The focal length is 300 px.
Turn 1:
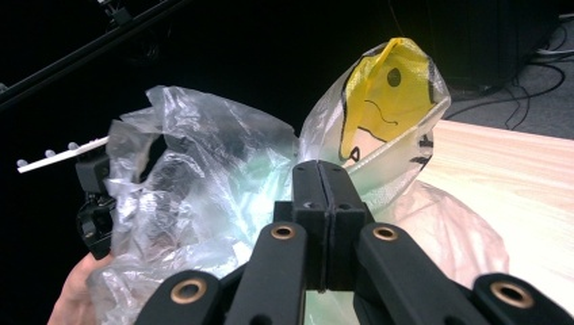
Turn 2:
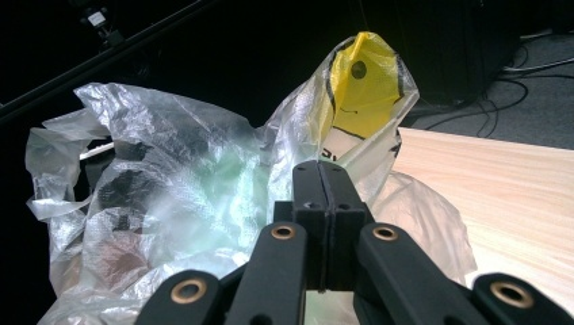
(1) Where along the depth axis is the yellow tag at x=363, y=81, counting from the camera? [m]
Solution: Approximately 0.14 meters.
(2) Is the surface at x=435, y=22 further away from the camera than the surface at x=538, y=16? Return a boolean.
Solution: False
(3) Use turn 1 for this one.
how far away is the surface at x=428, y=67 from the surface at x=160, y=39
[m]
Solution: Approximately 0.96 meters.
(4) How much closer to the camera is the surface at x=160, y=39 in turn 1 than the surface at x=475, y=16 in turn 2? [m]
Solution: 0.47 meters.
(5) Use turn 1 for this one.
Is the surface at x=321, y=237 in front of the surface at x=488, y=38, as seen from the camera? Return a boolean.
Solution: True
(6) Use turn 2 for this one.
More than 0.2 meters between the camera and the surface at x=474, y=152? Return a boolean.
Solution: True
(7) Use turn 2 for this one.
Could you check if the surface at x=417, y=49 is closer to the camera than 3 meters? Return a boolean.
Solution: True
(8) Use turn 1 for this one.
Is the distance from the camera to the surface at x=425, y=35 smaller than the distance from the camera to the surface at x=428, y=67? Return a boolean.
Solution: False
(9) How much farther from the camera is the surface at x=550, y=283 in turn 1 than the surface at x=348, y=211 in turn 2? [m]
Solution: 0.21 meters.
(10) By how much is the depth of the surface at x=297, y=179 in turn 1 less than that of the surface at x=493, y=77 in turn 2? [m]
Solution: 1.55 meters.
